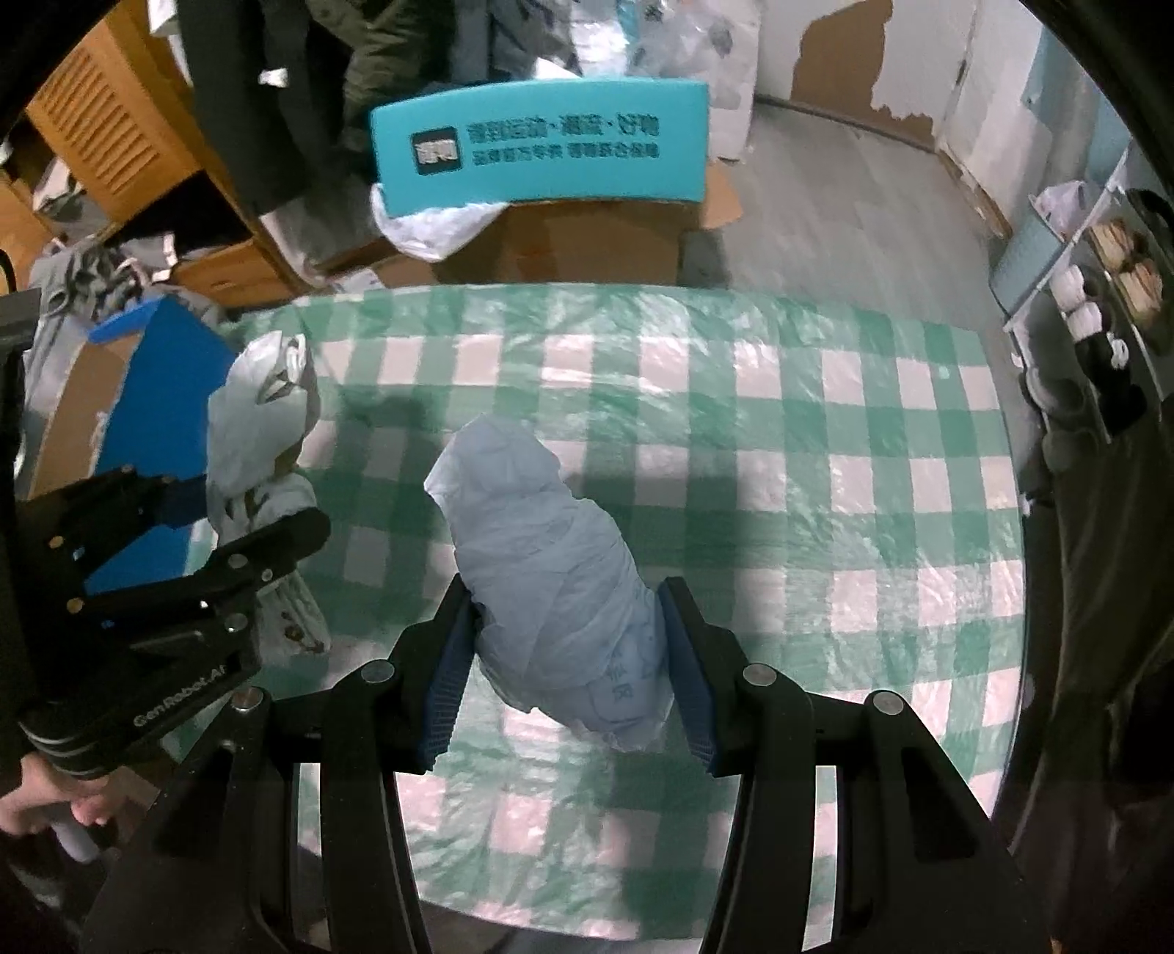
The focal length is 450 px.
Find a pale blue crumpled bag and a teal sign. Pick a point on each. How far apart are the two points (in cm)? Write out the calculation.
Pale blue crumpled bag: at (550, 573), depth ≈ 9.6 cm
Teal sign: at (543, 140), depth ≈ 35.2 cm
Difference in the image plane ≈ 34.6 cm
Depth difference = 35.2 - 9.6 = 25.6 cm
Total distance = √(difference in the image plane² + depth difference²) = √(34.6² + 25.6²) = 43.0 cm
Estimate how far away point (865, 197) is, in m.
0.792
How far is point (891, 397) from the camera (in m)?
0.238
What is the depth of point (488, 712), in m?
0.221
